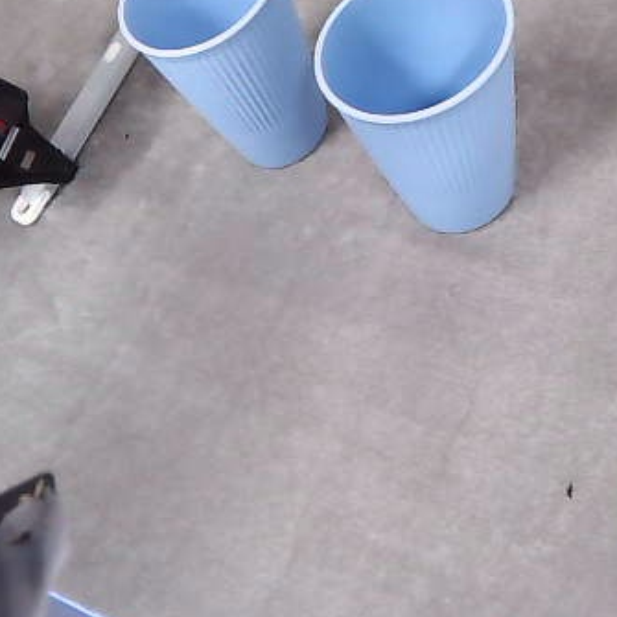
Query: Please estimate how far the cup at (205,8) lies ahead of the gripper tips along its pointing axis.
a. 35.5 centimetres b. 50.3 centimetres c. 25.1 centimetres
Result: a
Query: Should you shift left or right to be lined up with the cup at (205,8)?
a. left b. right
Result: a
